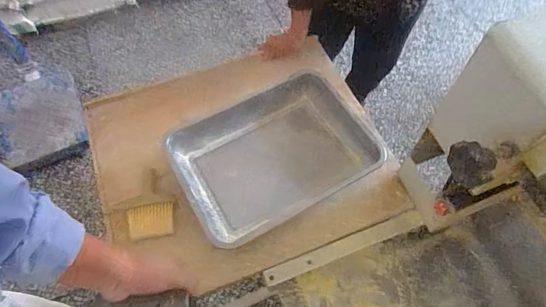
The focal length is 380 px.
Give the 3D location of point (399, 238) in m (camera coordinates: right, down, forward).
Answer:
(0.264, 0.177, 0.801)

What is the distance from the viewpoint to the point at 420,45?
1.805m

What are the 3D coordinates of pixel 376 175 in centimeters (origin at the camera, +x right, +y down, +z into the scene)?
(21.3, 4.5, 78.7)

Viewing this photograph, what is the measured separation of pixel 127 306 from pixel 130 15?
1759 millimetres

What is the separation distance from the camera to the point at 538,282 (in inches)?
31.18

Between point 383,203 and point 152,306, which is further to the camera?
point 383,203

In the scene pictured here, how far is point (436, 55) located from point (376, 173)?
1.244 m

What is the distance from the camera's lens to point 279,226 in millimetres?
754

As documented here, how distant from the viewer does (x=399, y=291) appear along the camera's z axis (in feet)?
2.510

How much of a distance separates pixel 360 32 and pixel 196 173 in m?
0.654

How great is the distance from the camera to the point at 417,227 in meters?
0.779

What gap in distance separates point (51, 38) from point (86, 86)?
0.956 feet

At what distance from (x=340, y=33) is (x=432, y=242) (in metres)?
0.657

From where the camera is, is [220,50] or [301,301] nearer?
[301,301]

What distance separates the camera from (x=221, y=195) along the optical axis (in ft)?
2.633

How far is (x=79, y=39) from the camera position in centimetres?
182.5

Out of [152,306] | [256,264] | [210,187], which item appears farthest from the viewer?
[210,187]

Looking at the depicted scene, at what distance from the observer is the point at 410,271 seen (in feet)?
2.563

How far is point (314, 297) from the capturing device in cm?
74.8

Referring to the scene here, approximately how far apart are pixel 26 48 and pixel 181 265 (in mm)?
1577

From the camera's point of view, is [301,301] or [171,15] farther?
[171,15]

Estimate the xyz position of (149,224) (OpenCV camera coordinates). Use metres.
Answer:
(-0.242, 0.140, 0.753)

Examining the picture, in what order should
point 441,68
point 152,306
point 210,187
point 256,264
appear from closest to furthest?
1. point 152,306
2. point 256,264
3. point 210,187
4. point 441,68
